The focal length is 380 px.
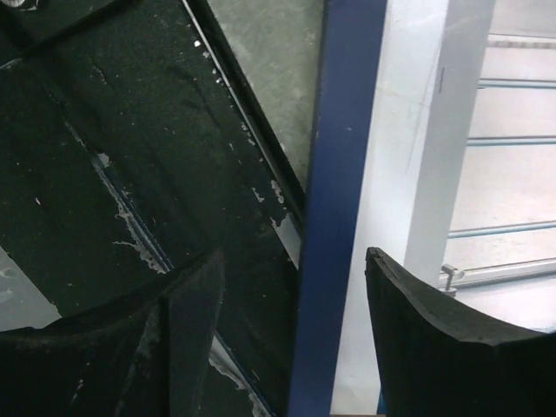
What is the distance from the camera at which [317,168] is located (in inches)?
6.07

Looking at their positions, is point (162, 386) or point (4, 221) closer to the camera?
point (162, 386)

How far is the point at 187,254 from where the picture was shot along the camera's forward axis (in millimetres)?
175

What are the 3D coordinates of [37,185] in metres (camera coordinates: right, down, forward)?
(-0.098, -0.010, 0.162)

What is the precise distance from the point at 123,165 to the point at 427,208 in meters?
0.13

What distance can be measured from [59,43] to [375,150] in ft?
0.43

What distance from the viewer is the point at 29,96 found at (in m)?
0.15

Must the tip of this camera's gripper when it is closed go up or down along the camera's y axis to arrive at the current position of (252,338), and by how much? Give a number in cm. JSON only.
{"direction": "down", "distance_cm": 4.7}

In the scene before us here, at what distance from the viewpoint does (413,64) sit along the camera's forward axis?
14.8 centimetres

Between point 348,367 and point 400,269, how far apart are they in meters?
0.10

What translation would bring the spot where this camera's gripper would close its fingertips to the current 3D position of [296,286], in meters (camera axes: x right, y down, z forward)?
(0.003, 0.019, 0.033)

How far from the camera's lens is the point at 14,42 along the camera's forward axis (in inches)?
5.74

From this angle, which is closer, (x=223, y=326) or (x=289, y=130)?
(x=289, y=130)

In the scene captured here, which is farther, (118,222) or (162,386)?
(118,222)

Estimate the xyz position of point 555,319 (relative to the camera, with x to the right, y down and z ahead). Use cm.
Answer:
(14.6, 5.8, 18.6)

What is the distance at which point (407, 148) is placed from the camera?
15.9 cm

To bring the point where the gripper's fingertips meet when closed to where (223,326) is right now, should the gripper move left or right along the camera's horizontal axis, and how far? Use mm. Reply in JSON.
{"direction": "left", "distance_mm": 33}

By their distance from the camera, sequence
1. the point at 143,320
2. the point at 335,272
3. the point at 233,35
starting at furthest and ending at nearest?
the point at 335,272, the point at 233,35, the point at 143,320

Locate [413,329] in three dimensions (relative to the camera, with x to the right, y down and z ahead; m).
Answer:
(0.029, 0.025, 0.077)

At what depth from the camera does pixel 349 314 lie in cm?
18.3

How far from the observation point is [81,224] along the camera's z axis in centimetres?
16.8

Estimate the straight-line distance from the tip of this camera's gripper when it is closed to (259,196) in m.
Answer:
0.03

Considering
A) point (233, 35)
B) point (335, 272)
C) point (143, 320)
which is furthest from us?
point (335, 272)

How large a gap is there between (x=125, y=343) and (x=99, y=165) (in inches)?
4.35

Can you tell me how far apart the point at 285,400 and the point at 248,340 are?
0.04 metres

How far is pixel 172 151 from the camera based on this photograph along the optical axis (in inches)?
6.34

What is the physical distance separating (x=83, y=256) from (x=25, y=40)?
0.09 meters
